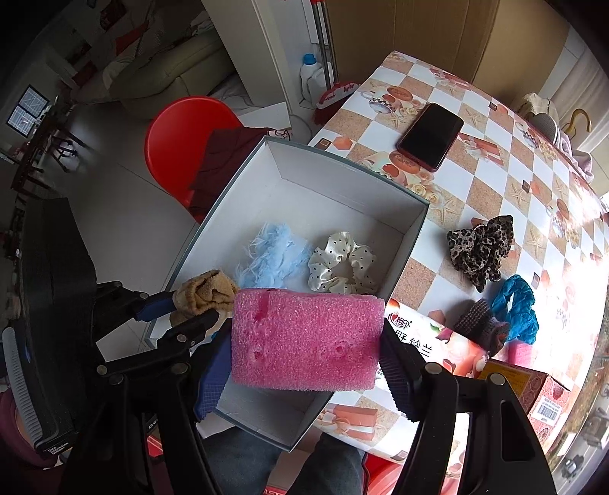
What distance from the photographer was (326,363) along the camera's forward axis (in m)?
0.098

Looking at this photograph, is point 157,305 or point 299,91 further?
point 299,91

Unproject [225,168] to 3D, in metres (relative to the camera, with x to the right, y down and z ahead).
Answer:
(-0.246, -0.276, 0.642)

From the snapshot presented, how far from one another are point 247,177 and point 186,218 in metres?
0.927

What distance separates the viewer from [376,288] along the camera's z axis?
277mm

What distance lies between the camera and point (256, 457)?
0.908ft

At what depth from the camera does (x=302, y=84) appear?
0.921 m

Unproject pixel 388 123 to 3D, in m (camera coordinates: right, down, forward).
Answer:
(0.140, -0.236, 0.338)

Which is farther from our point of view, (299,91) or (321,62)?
(299,91)

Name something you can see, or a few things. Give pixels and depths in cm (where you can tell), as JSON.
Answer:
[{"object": "checked tablecloth", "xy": [491, 182], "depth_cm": 29.1}, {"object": "pink foam block", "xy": [304, 338], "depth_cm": 10.0}, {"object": "dark phone", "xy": [430, 135], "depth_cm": 31.3}, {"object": "leopard scrunchie", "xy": [481, 249], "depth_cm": 24.3}, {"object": "tissue pack", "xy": [437, 342], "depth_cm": 20.7}, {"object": "small carton", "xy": [540, 392]}]

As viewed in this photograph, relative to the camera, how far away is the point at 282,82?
0.834 metres

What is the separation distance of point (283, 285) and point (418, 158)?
0.278 m

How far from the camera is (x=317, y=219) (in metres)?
0.318

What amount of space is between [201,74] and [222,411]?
1354 millimetres

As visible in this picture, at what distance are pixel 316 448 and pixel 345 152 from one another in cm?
57.1

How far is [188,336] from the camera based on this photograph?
0.468 ft

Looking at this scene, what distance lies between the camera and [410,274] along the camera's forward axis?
28.8 cm

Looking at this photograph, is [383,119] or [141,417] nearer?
[141,417]
